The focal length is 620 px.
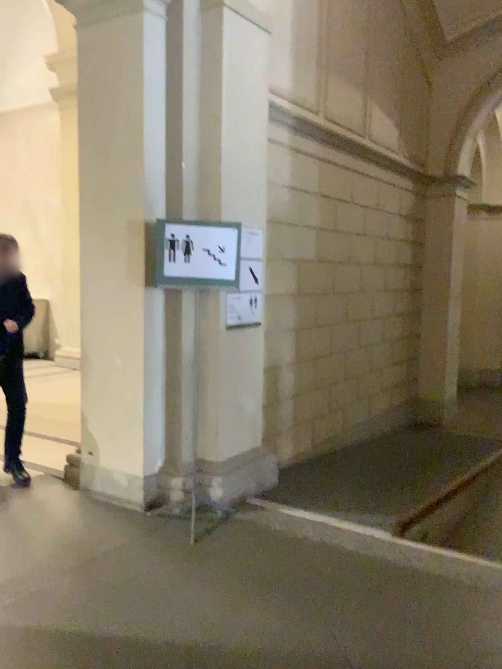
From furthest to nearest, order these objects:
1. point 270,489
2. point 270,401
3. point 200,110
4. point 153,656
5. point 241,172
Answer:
point 270,401 > point 270,489 > point 241,172 > point 200,110 > point 153,656

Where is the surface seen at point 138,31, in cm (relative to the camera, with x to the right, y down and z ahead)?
(-68, -184, 379)

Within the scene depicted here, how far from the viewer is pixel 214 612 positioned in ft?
9.17

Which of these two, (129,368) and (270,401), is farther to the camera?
(270,401)

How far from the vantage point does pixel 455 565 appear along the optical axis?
3.26 metres

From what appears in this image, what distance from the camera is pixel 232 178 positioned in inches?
159

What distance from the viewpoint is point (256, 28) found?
4.12 metres

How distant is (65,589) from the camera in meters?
2.96

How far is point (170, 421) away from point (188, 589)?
4.12 ft

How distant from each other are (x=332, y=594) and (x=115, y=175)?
2688mm

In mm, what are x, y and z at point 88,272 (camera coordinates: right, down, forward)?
(-1045, -402, 4011)

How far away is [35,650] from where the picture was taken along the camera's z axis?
2469mm

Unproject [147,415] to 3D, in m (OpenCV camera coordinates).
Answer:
(-0.66, 0.52, 3.96)

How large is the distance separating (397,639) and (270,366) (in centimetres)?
252

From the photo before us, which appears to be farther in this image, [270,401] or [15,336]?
[270,401]

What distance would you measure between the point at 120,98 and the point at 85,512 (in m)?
2.57

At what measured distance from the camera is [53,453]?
4.93m

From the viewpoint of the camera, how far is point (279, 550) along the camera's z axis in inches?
135

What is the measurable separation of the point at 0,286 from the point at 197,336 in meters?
1.42

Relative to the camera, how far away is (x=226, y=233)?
373 centimetres

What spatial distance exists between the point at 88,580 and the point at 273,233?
287 centimetres

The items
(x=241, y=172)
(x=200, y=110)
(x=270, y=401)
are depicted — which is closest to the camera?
(x=200, y=110)

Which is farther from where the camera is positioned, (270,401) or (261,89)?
(270,401)
